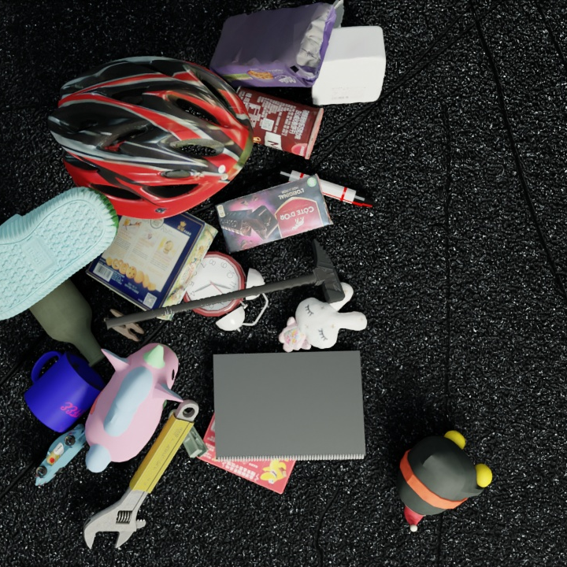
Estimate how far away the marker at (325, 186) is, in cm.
102.1
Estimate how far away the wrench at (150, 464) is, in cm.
101.3
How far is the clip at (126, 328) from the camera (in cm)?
104.7
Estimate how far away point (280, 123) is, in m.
0.967
